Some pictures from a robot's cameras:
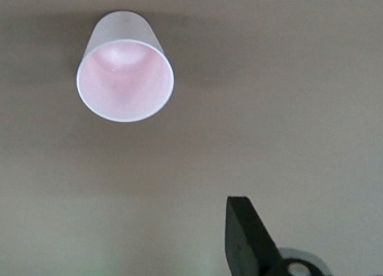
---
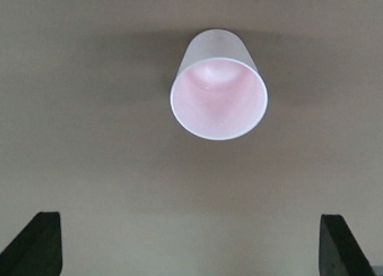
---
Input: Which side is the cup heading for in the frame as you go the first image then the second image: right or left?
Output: Right
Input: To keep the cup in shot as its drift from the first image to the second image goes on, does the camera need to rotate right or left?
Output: Right
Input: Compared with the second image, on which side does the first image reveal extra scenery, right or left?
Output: Right
